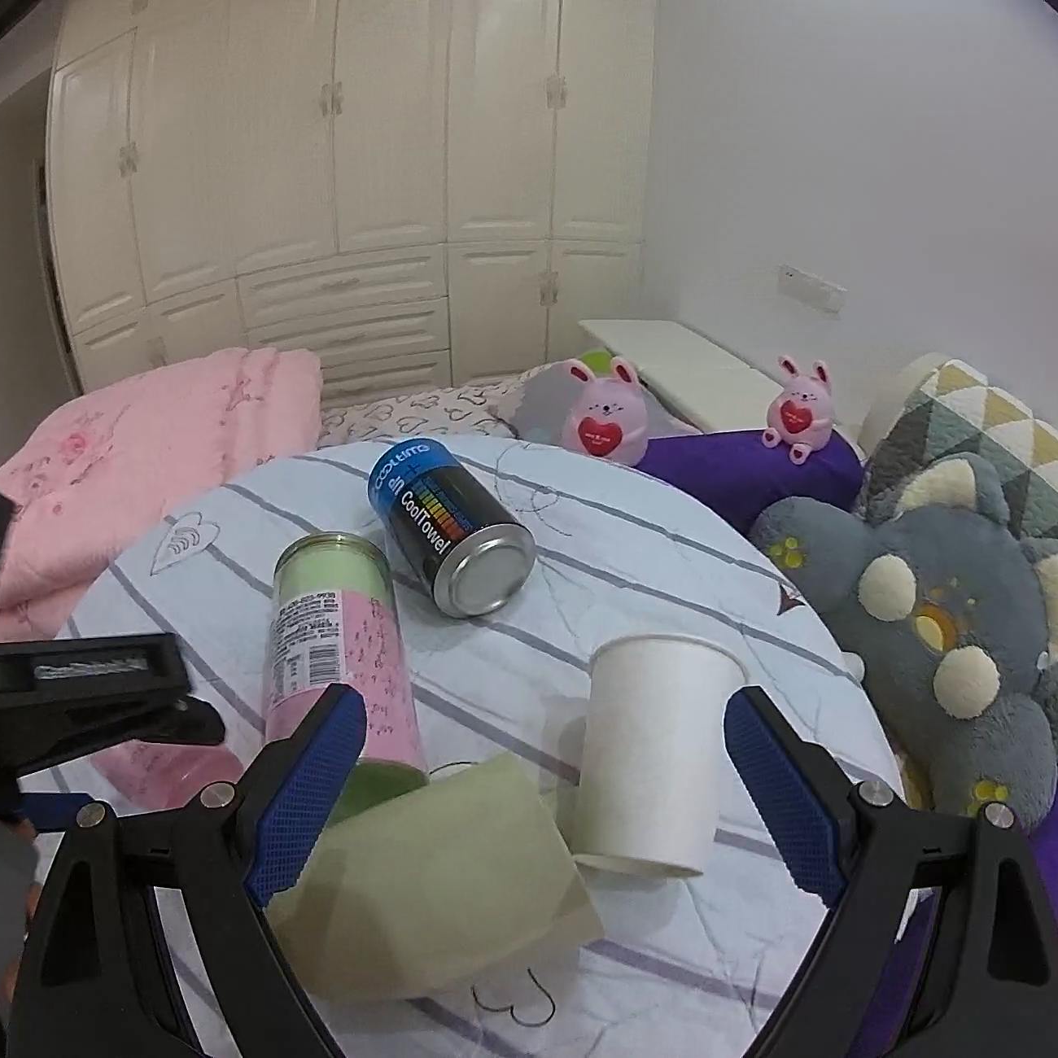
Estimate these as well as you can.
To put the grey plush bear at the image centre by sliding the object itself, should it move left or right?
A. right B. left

B.

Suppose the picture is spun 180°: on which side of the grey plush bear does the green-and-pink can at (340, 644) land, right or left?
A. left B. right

B.

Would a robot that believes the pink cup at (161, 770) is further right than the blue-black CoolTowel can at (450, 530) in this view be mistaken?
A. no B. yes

B.

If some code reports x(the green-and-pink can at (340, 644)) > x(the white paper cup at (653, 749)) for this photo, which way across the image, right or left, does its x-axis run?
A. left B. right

A.

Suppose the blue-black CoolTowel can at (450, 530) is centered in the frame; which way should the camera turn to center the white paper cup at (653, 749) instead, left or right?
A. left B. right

B.

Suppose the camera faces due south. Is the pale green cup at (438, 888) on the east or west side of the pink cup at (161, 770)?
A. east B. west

B.

